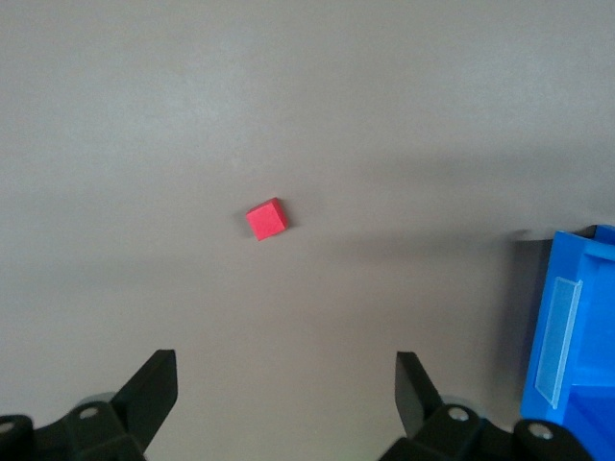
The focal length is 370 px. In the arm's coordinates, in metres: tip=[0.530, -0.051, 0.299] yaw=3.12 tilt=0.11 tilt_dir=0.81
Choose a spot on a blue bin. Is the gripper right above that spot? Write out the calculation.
Blue bin: at (581, 300)
Where the gripper would land: (319, 244)
Offset right in the picture ≈ 0.277 m
Offset up in the picture ≈ -0.048 m
Picture right, in the arm's axes = (cos(yaw), sin(yaw)) = (cos(3.12), sin(3.12)) = (-1.000, 0.022)
Picture up, in the arm's axes = (-sin(yaw), cos(yaw)) = (-0.022, -1.000)
Move = offset right × picture right + offset up × picture up = 0.277 × (-1.000, 0.022) + (-0.048) × (-0.022, -1.000) = (-0.276, 0.054) m
Goal = tip + move = (0.530, -0.051) + (-0.276, 0.054) = (0.254, 0.003) m
Length of the move = √((-0.276)² + 0.054²) = 0.281 m
Lined up (within 0.02 m)? 0.281 ≥ 0.02, so no
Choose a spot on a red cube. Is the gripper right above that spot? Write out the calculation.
Red cube: at (267, 220)
Where the gripper would land: (319, 244)
Offset right in the picture ≈ -0.057 m
Offset up in the picture ≈ 0.036 m
Picture right, in the arm's axes = (cos(yaw), sin(yaw)) = (cos(3.12), sin(3.12)) = (-1.000, 0.022)
Picture up, in the arm's axes = (-sin(yaw), cos(yaw)) = (-0.022, -1.000)
Move = offset right × picture right + offset up × picture up = -0.057 × (-1.000, 0.022) + 0.036 × (-0.022, -1.000) = (0.056, -0.037) m
Goal = tip + move = (0.530, -0.051) + (0.056, -0.037) = (0.586, -0.088) m
Length of the move = √(0.056² + (-0.037)²) = 0.067 m
Lined up (within 0.02 m)? 0.067 ≥ 0.02, so no
